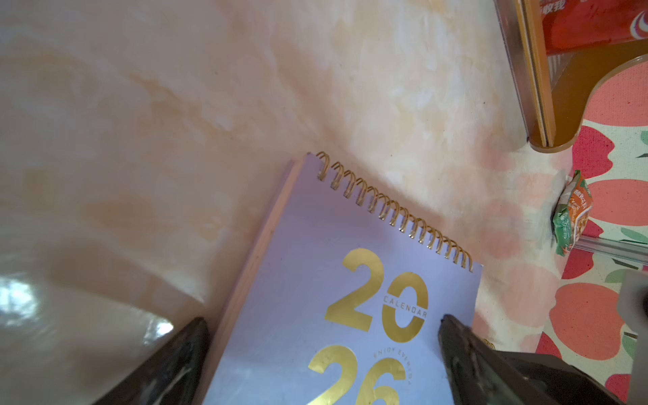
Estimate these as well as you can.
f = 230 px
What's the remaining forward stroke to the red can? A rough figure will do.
approx. 0.16 metres
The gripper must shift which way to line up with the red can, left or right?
right
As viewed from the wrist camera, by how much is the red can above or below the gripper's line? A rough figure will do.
up 0.12 metres
